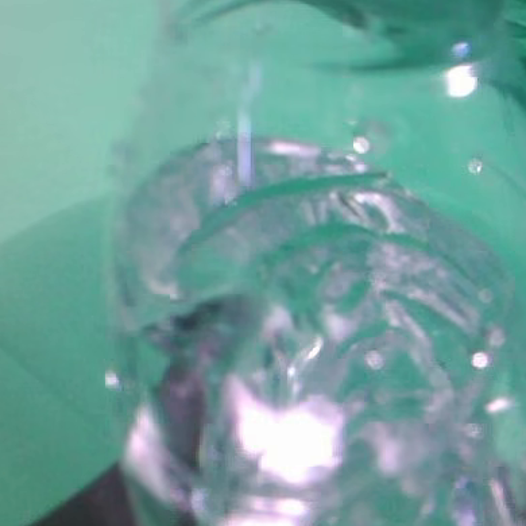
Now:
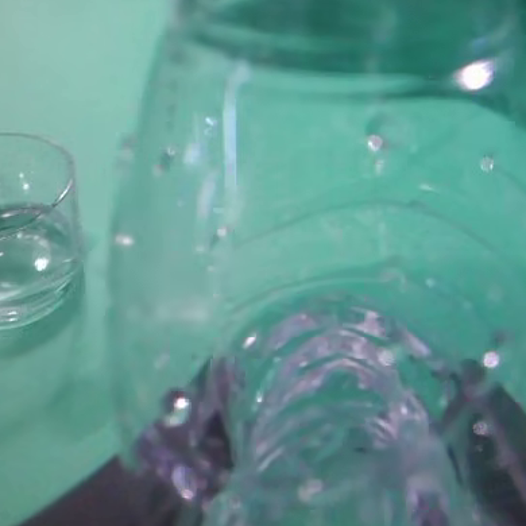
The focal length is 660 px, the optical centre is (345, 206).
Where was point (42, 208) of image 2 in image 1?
out of view
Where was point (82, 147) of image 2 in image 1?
out of view
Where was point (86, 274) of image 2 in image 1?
out of view
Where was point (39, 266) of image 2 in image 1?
out of view
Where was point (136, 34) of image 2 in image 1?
out of view
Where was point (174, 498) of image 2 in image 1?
on the gripper
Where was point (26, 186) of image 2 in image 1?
out of view
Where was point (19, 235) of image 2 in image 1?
out of view
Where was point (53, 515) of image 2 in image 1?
on the gripper
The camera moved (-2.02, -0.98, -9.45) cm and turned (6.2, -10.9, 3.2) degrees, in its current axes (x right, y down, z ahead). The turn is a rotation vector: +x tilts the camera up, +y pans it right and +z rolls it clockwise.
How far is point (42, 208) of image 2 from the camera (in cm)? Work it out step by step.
In image 1: out of view, so can't triangulate
Depth ~ 41.1 cm
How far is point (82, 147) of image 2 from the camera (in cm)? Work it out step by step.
In image 1: out of view, so can't triangulate
Depth ~ 49.7 cm
